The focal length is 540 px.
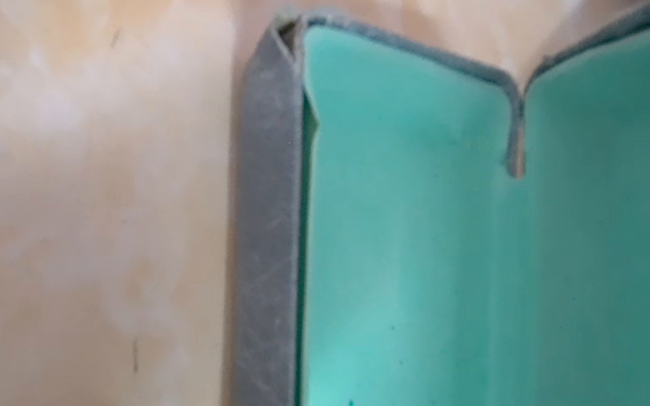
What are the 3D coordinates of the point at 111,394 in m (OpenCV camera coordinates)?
(-0.035, 0.029, 0.082)

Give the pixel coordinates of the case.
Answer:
(595, 351)

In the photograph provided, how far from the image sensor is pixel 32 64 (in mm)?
78

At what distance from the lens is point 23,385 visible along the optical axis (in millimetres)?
73

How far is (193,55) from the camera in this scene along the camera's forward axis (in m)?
0.097

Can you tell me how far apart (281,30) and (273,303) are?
0.141 ft

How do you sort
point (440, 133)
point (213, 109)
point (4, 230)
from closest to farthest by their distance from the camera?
point (4, 230), point (213, 109), point (440, 133)

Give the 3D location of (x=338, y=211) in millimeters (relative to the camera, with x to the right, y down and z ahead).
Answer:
(1, 2, 105)

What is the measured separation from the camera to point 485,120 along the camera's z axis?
0.126 m

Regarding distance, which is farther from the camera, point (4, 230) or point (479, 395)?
point (479, 395)

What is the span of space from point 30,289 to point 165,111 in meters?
0.036

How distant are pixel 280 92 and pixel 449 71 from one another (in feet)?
0.126

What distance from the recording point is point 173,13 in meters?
0.095

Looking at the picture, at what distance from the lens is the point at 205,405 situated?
94 millimetres

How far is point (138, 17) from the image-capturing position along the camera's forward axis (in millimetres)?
90

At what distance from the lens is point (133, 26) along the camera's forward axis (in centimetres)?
8.9

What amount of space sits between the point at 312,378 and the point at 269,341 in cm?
1.5

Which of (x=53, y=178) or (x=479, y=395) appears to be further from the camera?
(x=479, y=395)
